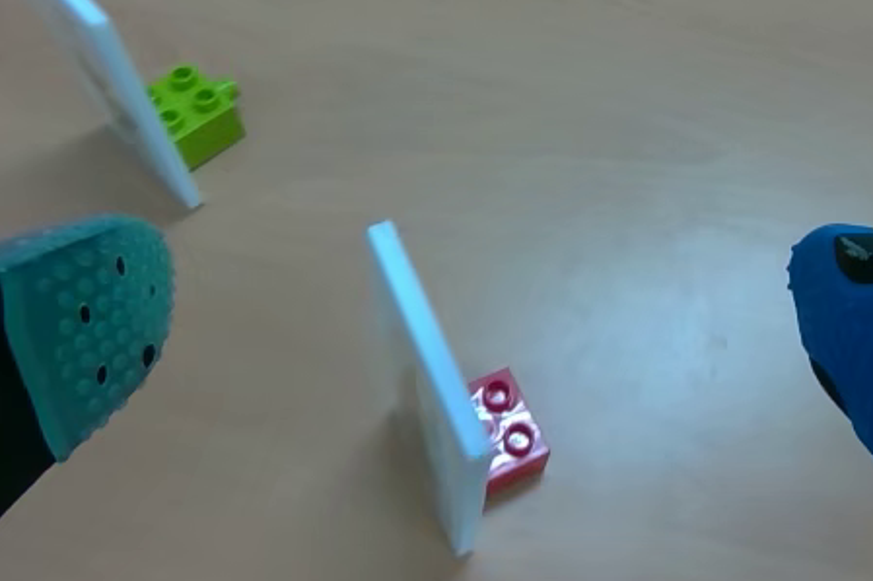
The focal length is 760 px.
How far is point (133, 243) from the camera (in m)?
0.101
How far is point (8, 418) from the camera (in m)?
0.083
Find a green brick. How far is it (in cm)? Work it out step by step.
Position in the image: (197, 109)
Endpoints: (177, 66), (225, 148)
Span in the image = sqrt((225 - 177)^2 + (148 - 66)^2) = 95 px
Real span ≈ 4.0 cm
Distance = focal length * real span / span in the image = 760 * 4.0 / 95 = 32.0 cm
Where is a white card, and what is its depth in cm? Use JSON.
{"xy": [84, 32], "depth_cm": 23.0}
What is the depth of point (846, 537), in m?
0.253
